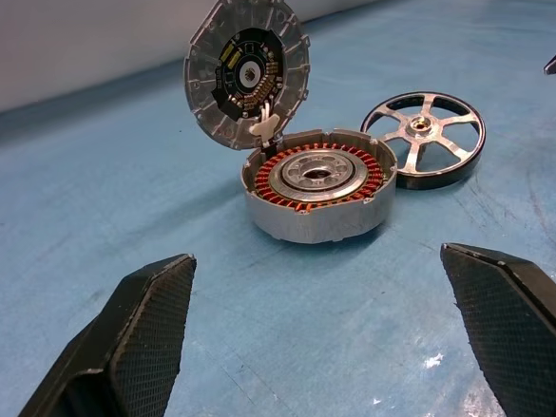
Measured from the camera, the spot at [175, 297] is 9.2 cm away.
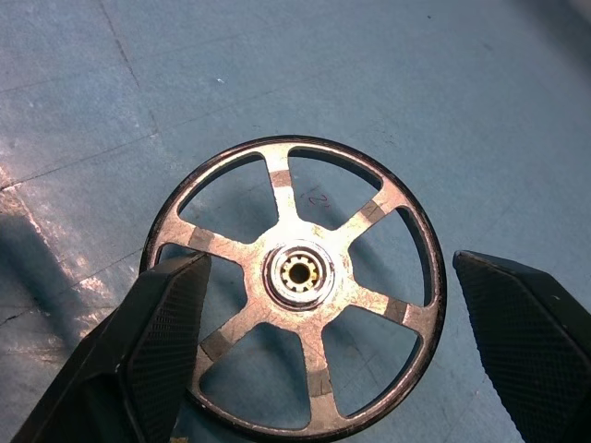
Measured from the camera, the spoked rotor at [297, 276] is 9.8 cm away.
